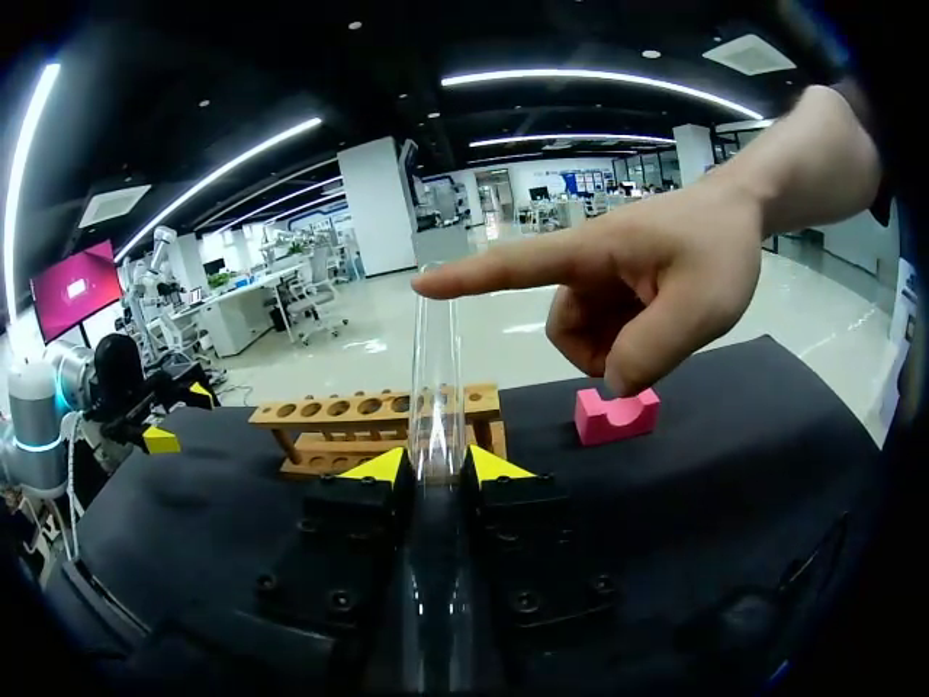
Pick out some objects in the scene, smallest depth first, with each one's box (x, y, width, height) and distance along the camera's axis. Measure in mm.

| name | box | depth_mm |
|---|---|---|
| pink block | [575, 388, 85, 58] | 245 |
| wooden test tube rack | [250, 385, 257, 93] | 284 |
| white desk | [170, 264, 132, 93] | 3171 |
| office chair | [286, 247, 62, 97] | 3187 |
| green potted plant | [208, 272, 23, 17] | 3421 |

